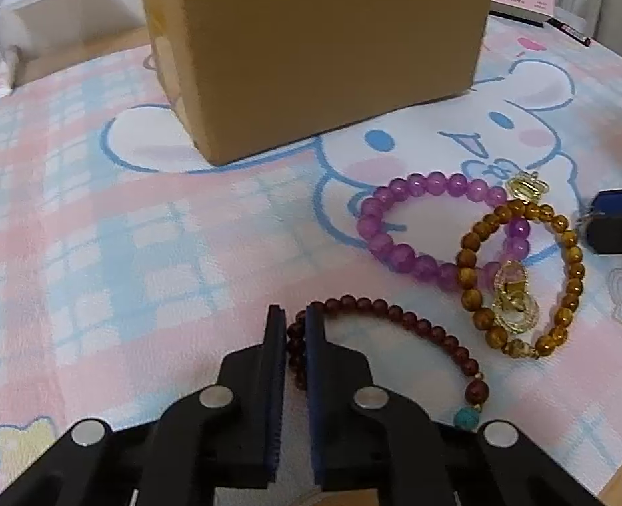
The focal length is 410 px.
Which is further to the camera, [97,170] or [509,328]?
[97,170]

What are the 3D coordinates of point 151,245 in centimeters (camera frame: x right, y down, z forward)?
(-6.4, -0.2, 15.4)

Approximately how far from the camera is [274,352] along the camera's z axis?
0.095 meters

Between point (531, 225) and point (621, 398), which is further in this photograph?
point (531, 225)

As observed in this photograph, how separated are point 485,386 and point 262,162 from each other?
0.449 feet

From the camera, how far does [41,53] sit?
30.6 centimetres

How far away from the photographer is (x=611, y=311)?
136 mm

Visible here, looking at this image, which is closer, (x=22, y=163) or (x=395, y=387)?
(x=395, y=387)

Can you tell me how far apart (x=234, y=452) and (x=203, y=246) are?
0.100 m

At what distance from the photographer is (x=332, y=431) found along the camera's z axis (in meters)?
0.073

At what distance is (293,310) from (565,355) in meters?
0.101

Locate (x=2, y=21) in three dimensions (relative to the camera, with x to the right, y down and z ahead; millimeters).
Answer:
(-248, -180, 217)

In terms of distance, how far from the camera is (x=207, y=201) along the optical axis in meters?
0.171

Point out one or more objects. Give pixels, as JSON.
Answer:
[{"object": "dark red bead bracelet", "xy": [400, 327]}]

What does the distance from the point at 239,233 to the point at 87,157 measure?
0.340ft

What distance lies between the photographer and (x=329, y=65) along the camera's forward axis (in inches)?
6.79

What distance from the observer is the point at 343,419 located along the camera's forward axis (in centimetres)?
7.6

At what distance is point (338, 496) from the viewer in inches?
3.91
